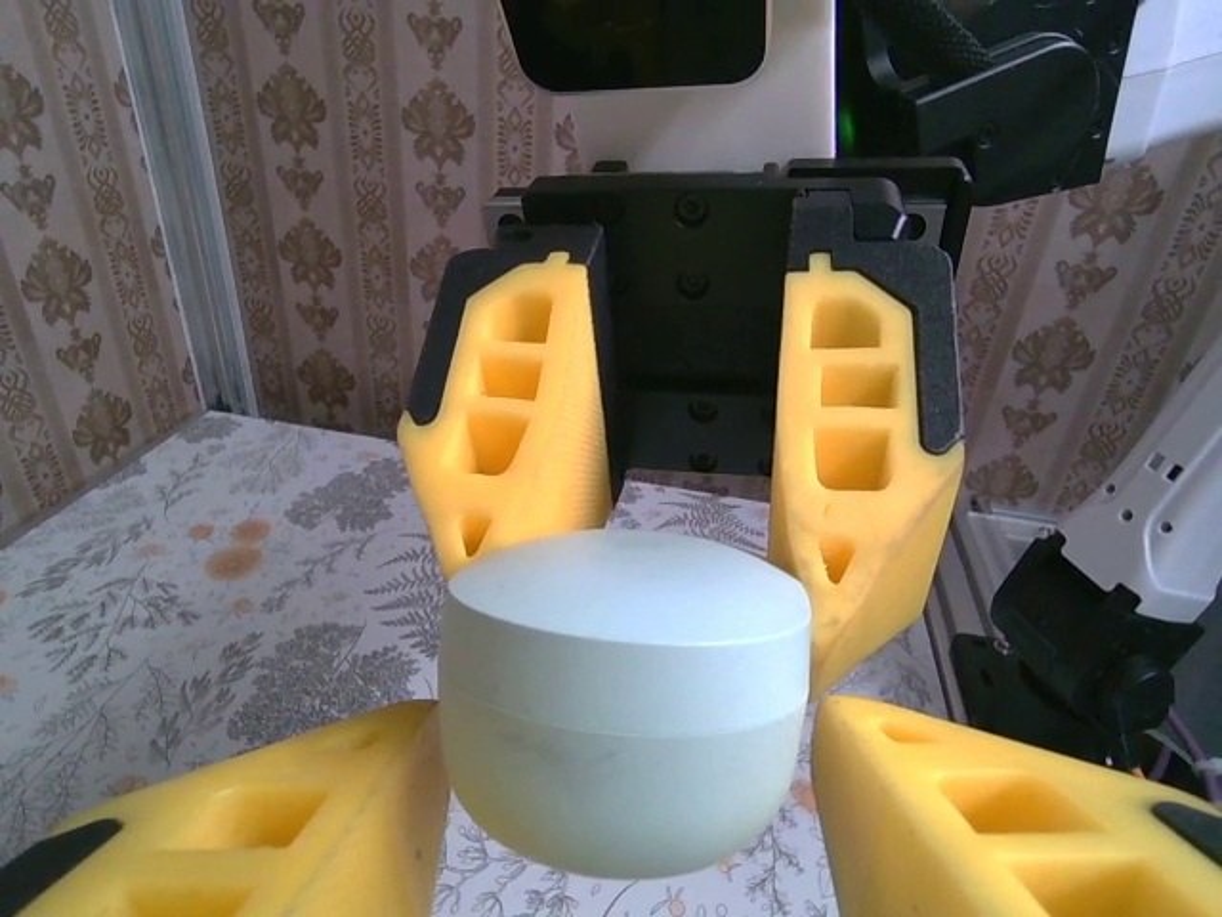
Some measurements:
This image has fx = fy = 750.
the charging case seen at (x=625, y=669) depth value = 0.06 meters
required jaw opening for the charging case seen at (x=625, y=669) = 0.03 meters
